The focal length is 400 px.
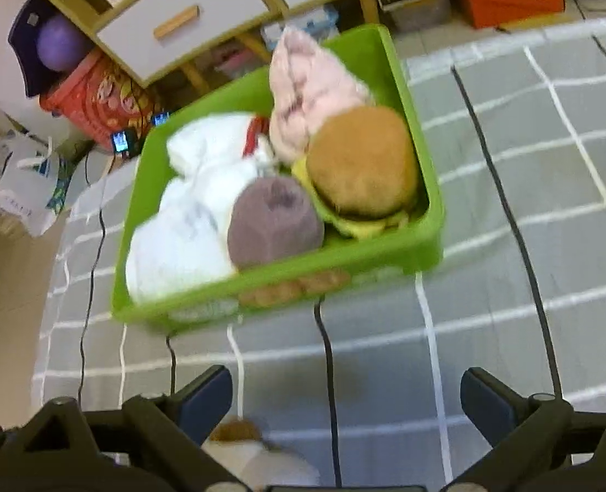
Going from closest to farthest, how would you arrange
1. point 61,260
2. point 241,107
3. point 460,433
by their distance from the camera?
point 460,433, point 241,107, point 61,260

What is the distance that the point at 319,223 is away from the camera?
0.245 m

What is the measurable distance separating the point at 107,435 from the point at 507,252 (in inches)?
9.35

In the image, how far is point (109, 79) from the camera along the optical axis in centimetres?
97.8

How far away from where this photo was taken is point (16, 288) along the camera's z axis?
134.9 centimetres

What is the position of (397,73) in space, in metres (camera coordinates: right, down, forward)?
(0.063, -0.122, 0.263)

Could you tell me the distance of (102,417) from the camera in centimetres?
8.3

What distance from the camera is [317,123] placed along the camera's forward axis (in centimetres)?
28.8

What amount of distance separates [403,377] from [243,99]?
279 mm

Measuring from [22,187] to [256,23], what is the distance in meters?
0.992

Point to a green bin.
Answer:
[381,259]

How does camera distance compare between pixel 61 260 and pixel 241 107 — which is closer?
pixel 241 107

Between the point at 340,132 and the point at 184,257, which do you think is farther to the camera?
the point at 184,257

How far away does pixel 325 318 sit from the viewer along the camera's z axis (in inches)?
10.86

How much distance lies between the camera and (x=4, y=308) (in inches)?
53.51

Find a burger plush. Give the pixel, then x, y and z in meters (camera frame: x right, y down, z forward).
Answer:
[362, 163], at (0.034, -0.048, 0.232)

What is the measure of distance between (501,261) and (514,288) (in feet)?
0.065

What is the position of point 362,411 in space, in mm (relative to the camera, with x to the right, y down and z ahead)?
(36, 103, 239)

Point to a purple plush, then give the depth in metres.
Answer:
[274,221], 0.230 metres

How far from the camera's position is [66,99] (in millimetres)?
946

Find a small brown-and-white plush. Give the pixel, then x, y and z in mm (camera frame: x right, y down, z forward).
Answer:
(254, 457), at (-31, 122, 216)
